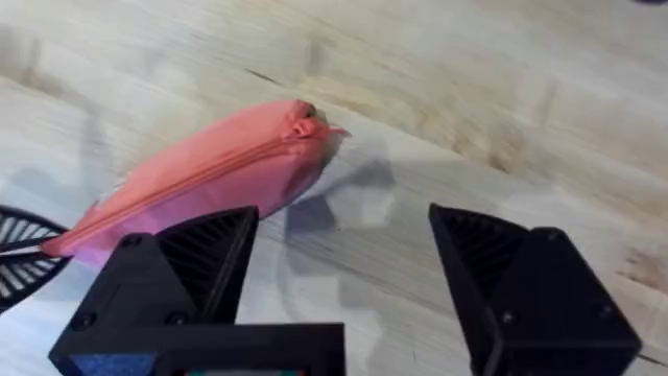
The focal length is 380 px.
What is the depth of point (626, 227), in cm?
33.1
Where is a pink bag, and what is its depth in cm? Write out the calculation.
Location: (248, 162)
Opposite edges: (69, 255), (327, 126)
Size in pixels = √((327 − 69)² + (255 − 126)²) = 288 px
Actual size ≈ 20.5 cm
Distance from the camera = focal length × actual size ÷ size in pixels = 380 × 20.5 ÷ 288 = 27.0 cm
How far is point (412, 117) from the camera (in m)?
0.34
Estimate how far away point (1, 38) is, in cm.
36.2
